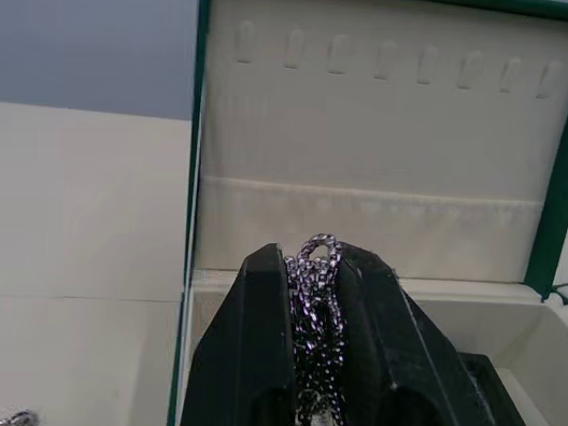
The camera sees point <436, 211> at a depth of 26.0 centimeters.
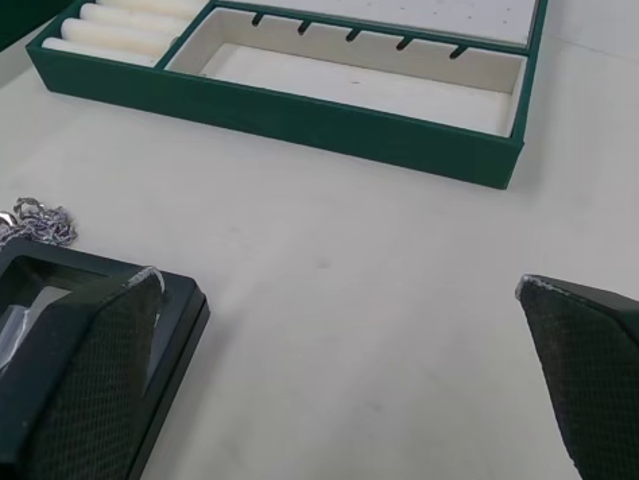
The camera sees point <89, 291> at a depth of 7.6 centimeters.
